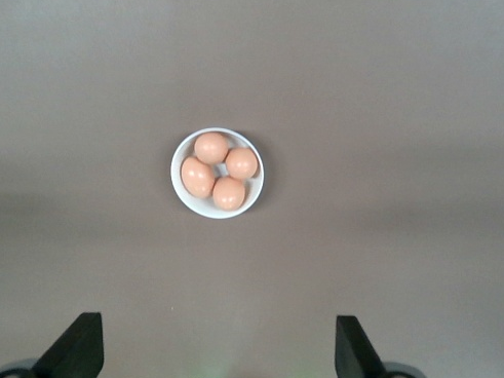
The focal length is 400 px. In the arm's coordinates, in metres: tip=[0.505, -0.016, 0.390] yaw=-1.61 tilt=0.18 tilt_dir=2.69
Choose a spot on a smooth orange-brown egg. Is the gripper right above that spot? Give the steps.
Smooth orange-brown egg: pixel (210, 146)
Where the gripper would land: (257, 149)
Offset right in the image ≈ -0.056 m
Offset up in the image ≈ 0.008 m
Image right, in the arm's axes = (cos(yaw), sin(yaw)) = (cos(-1.61), sin(-1.61)) = (-0.039, -0.999)
Image up, in the arm's axes = (-sin(yaw), cos(yaw)) = (0.999, -0.039)
Move = offset right × image right + offset up × image up = -0.056 × (-0.039, -0.999) + 0.008 × (0.999, -0.039) = (0.010, 0.056) m
Target = tip + move = (0.505, -0.016) + (0.010, 0.056) = (0.515, 0.040) m
Distance to move = √(0.010² + 0.056²) = 0.057 m
Lined up (within 0.02 m)? 0.057 ≥ 0.02, so no
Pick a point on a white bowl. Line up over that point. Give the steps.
White bowl: pixel (203, 208)
Where the gripper would land: (257, 149)
Offset right in the image ≈ -0.072 m
Offset up in the image ≈ -0.079 m
Image right, in the arm's axes = (cos(yaw), sin(yaw)) = (cos(-1.61), sin(-1.61)) = (-0.039, -0.999)
Image up, in the arm's axes = (-sin(yaw), cos(yaw)) = (0.999, -0.039)
Move = offset right × image right + offset up × image up = -0.072 × (-0.039, -0.999) + (-0.079) × (0.999, -0.039) = (-0.076, 0.075) m
Target = tip + move = (0.505, -0.016) + (-0.076, 0.075) = (0.429, 0.059) m
Distance to move = √((-0.076)² + 0.075²) = 0.107 m
Lined up before moving (within 0.02 m)? 0.107 ≥ 0.02, so no
